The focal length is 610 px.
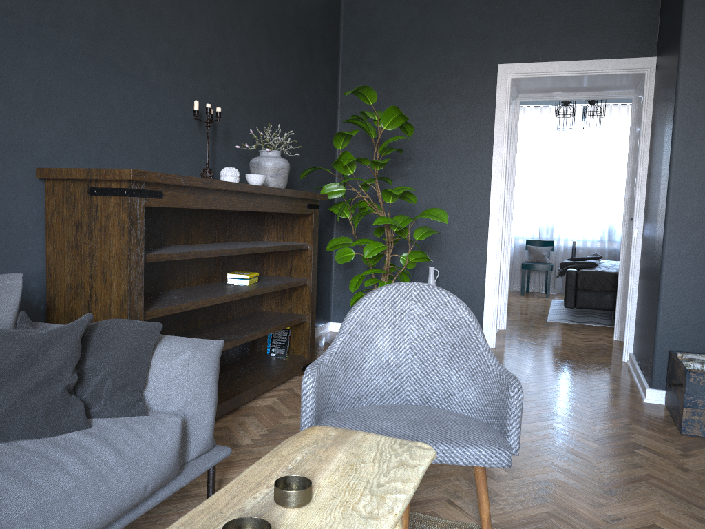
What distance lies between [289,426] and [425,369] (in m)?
1.16

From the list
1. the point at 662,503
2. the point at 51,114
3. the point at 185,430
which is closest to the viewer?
the point at 185,430

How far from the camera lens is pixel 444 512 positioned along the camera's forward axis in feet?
7.08

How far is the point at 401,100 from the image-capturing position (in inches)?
203

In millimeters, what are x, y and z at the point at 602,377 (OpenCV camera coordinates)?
(1712, 705, 4187)

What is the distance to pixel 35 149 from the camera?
2.38 metres

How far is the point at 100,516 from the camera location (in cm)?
146

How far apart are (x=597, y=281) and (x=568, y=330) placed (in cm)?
84

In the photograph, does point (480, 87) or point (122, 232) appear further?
point (480, 87)

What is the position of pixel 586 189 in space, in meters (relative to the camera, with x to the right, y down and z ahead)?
(3.42, -1.24, 8.94)

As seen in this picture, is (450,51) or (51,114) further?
(450,51)

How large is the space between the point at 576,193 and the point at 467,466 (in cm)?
733

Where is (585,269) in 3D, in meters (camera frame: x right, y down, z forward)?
(2.51, -0.05, 6.57)

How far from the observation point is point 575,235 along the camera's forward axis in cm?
942

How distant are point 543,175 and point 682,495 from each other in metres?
7.29

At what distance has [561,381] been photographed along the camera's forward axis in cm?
402

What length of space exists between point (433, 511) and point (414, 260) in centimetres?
213

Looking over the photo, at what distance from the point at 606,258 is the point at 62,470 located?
8.68m

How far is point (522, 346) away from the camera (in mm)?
5122

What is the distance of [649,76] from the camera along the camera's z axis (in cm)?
449

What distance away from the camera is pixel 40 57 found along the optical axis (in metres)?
2.37

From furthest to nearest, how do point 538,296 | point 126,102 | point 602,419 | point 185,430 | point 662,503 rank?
1. point 538,296
2. point 602,419
3. point 126,102
4. point 662,503
5. point 185,430

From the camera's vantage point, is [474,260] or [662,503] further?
[474,260]
